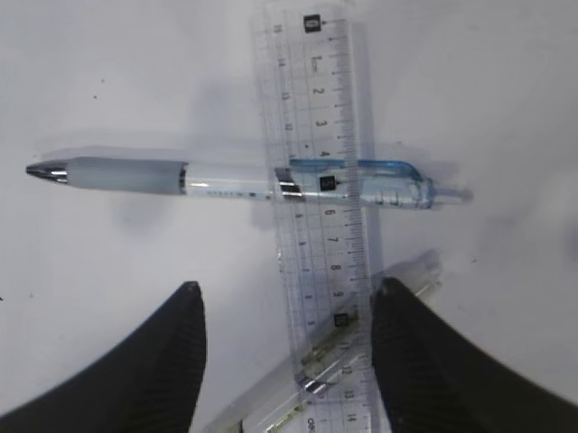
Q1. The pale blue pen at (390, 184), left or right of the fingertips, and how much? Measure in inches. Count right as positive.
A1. +1.4

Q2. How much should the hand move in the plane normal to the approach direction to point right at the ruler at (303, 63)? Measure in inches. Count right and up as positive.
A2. +0.3, +2.1

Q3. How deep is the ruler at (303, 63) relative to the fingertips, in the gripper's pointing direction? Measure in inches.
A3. 2.1

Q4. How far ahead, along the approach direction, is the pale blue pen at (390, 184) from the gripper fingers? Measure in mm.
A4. 38

